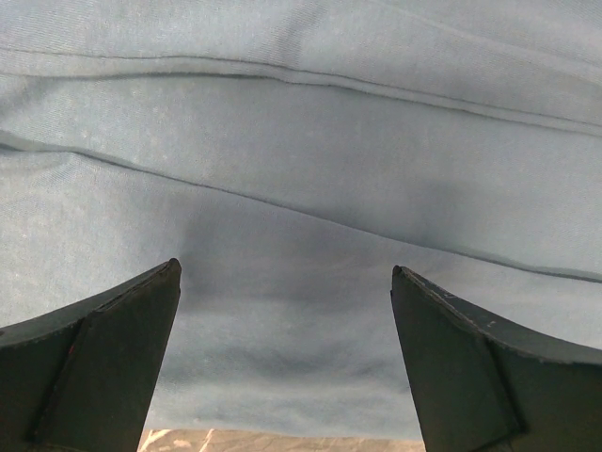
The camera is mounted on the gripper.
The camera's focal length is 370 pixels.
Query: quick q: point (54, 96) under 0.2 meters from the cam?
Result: Yes.
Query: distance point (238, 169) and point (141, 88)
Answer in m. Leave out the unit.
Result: 0.047
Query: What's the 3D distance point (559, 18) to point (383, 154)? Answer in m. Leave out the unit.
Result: 0.085
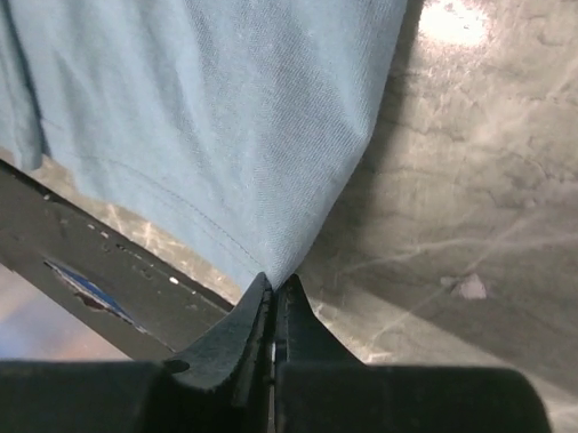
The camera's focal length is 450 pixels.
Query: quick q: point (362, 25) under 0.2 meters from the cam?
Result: Yes.
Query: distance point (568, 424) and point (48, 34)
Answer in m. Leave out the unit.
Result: 0.226
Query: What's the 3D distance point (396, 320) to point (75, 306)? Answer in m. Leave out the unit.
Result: 0.267
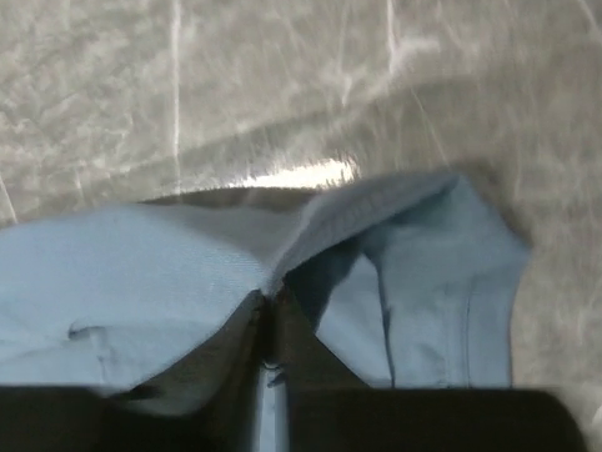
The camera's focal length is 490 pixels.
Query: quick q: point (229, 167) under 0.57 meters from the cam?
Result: Yes.
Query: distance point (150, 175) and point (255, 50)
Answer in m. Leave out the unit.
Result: 0.094
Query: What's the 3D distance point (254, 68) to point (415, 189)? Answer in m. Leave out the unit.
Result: 0.105
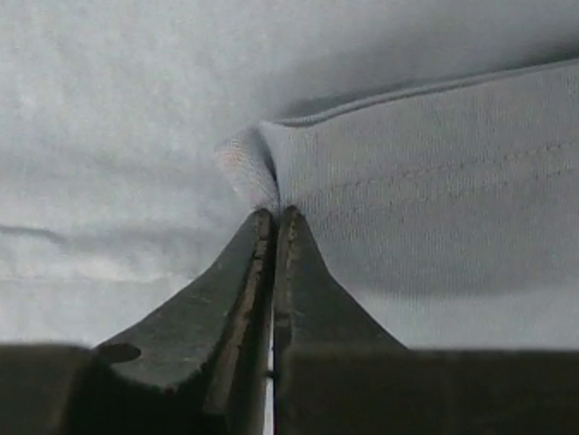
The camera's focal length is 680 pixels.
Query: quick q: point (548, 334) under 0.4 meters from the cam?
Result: Yes.
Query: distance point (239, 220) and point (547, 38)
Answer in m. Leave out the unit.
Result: 0.086
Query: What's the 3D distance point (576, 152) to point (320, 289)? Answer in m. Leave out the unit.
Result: 0.091
